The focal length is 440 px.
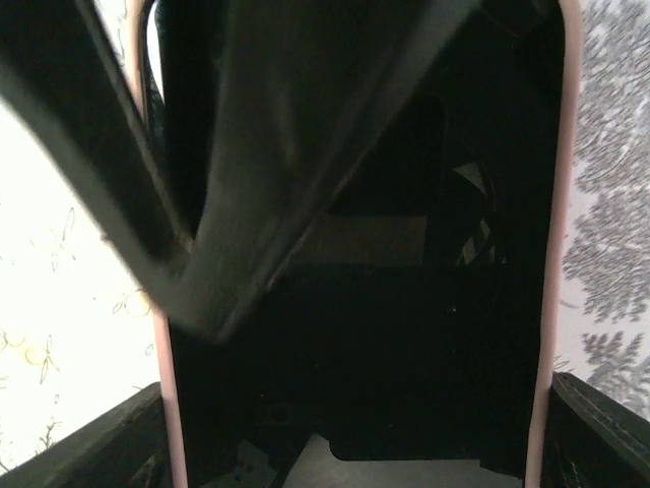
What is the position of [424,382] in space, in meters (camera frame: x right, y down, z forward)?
(0.020, 0.027, 0.084)

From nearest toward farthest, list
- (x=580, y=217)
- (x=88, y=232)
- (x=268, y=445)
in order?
(x=268, y=445) → (x=88, y=232) → (x=580, y=217)

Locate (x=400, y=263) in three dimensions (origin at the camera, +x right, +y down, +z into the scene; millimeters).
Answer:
(14, 4, 81)

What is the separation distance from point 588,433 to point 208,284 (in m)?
0.061

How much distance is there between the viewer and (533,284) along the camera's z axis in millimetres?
79

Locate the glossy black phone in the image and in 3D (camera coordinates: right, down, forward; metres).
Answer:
[397,346], at (0.014, 0.020, 0.084)

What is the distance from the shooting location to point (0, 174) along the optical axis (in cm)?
14.8

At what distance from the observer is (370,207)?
79 millimetres

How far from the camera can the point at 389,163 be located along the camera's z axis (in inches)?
3.04

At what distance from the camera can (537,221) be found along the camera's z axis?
3.03 inches

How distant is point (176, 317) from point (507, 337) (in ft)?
0.200

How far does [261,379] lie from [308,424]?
1.3 centimetres

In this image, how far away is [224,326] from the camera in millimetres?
73

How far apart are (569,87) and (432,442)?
7.1 centimetres

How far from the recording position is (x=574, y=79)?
7.2 centimetres

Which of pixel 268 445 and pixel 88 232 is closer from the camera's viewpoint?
pixel 268 445

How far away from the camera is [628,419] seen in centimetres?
6.4
